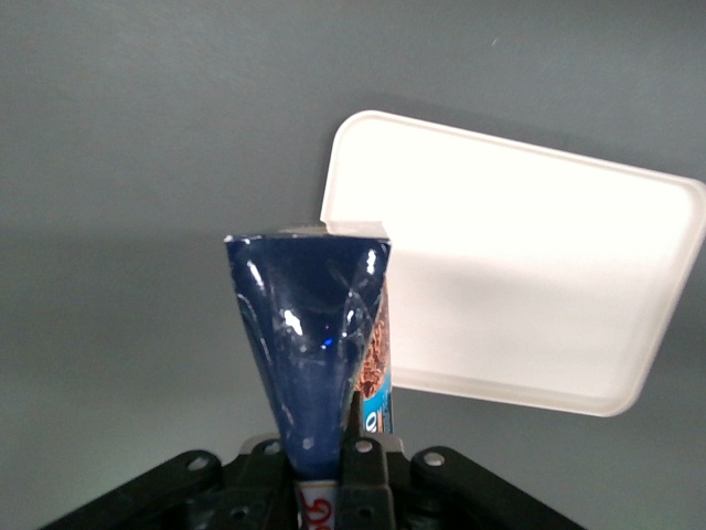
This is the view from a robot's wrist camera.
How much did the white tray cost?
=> The photo can't tell me what the white tray cost.
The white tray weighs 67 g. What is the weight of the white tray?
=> 67 g
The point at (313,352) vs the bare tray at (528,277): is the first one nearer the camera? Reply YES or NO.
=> YES
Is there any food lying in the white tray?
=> No, the white tray has no food lying in it.
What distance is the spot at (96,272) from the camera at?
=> 384 millimetres
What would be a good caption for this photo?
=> A gripper holds shiny blue packaging near a white tray on a grey surface.
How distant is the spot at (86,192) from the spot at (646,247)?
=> 498 millimetres
